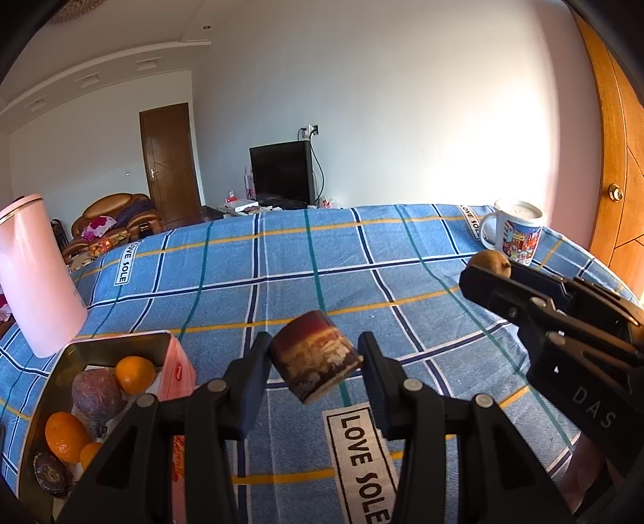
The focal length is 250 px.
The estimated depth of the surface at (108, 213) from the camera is 240.0 cm.
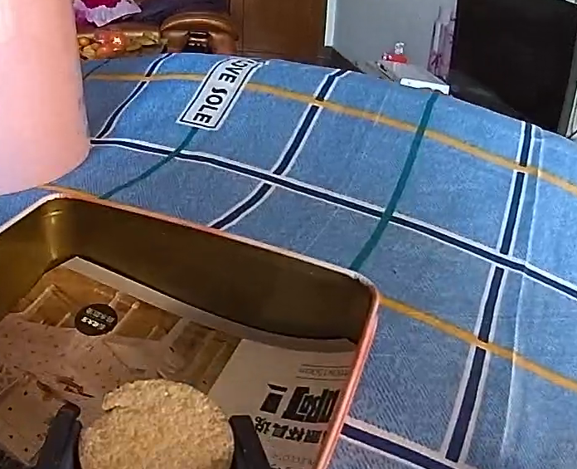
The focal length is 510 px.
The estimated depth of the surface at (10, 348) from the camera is 18.5 cm.
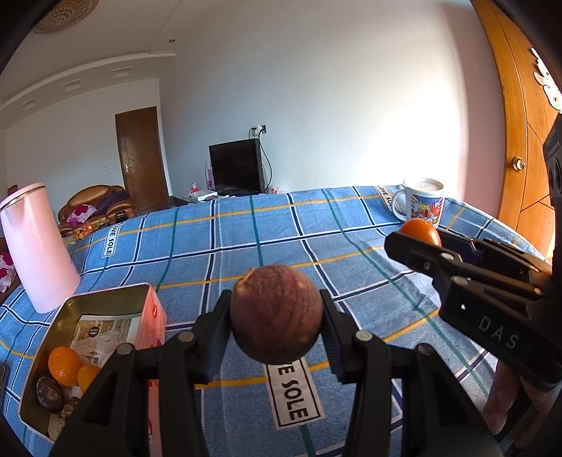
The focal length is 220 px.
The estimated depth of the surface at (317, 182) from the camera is 143.6 cm.
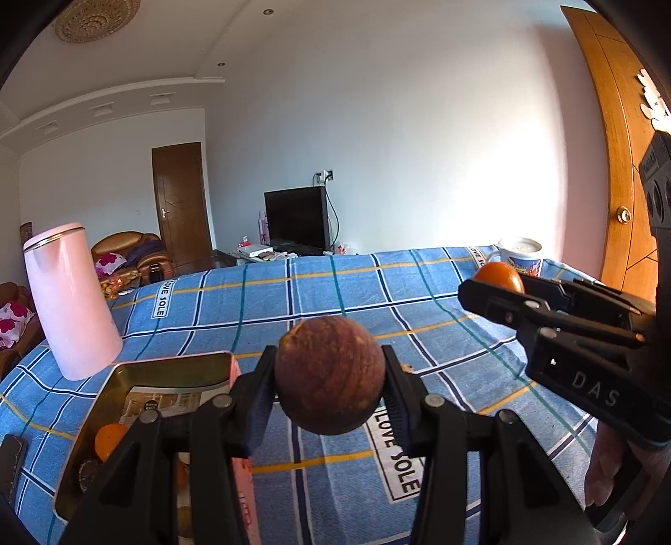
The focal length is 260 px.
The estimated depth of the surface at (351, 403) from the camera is 8.1 cm.
